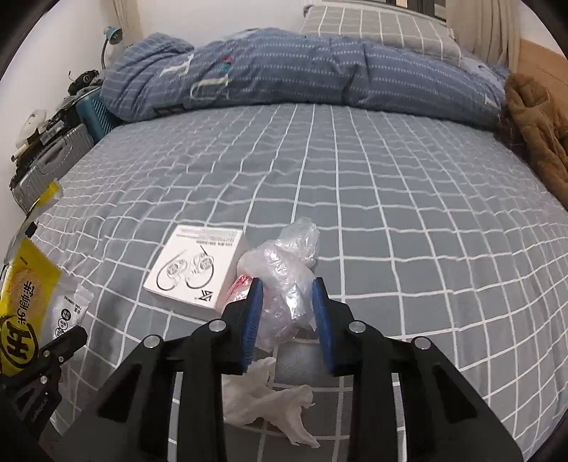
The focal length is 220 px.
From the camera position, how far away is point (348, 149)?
0.354 meters

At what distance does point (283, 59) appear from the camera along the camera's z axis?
0.457 meters

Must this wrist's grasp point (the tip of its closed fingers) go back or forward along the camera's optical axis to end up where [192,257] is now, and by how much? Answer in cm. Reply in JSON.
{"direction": "forward", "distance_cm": 3.0}

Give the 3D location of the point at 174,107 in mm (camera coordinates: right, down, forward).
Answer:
(-410, -444, 613)

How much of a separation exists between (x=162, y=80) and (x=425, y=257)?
893 mm

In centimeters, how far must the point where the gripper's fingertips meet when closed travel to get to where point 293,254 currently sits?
2.4

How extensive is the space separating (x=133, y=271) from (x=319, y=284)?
0.674 ft

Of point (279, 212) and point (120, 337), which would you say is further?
point (279, 212)

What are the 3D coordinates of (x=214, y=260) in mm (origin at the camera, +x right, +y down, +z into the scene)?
(-55, 21, 156)

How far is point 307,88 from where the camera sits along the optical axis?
0.511m

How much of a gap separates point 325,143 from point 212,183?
210mm

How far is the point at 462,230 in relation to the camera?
20.5cm

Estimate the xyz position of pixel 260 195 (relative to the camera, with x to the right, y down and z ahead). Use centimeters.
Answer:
(-3.6, -4.5, 26.5)

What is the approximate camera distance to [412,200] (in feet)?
0.807

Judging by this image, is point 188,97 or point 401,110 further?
point 188,97

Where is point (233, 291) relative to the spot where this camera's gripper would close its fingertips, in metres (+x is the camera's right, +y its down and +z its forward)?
(-0.038, 0.003, 0.010)

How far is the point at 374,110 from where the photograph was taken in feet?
1.753

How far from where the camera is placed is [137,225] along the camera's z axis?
241 mm

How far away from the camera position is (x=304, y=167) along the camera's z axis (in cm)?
31.0

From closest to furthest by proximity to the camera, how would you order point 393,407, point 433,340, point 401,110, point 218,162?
point 393,407, point 433,340, point 218,162, point 401,110

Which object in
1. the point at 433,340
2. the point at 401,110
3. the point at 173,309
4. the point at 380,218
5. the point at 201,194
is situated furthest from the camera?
the point at 401,110

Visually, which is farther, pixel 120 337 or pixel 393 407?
pixel 120 337

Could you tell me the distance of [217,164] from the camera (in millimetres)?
337

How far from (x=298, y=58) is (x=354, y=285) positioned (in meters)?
0.579

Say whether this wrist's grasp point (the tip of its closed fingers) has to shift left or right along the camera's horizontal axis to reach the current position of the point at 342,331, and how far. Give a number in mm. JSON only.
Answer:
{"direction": "right", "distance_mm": 19}

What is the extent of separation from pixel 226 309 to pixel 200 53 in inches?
30.81

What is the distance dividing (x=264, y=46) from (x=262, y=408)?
72.3cm
